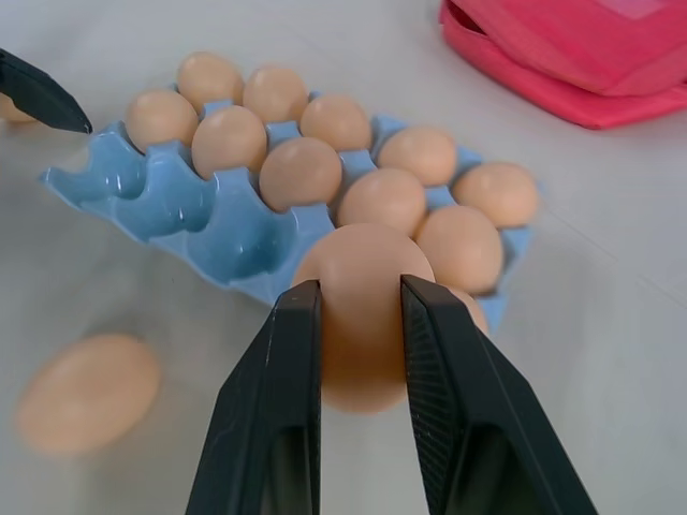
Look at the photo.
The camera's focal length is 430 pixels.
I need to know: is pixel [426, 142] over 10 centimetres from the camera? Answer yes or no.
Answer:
Yes.
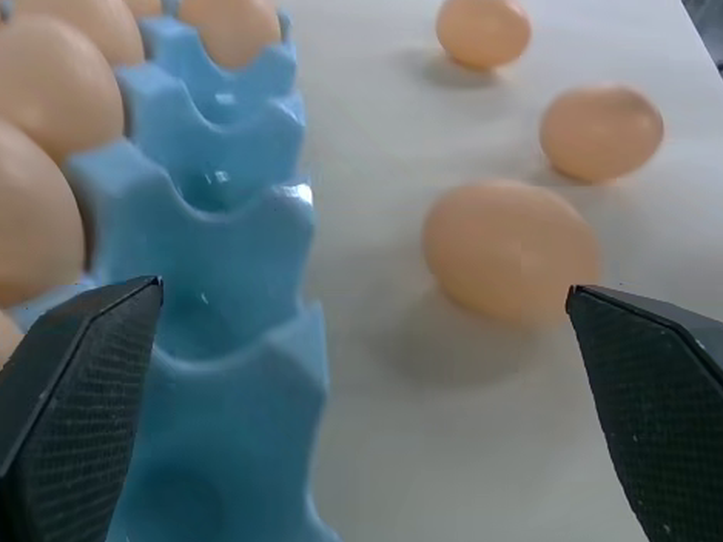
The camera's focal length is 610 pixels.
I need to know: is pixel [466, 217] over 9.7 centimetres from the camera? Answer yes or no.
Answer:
Yes.
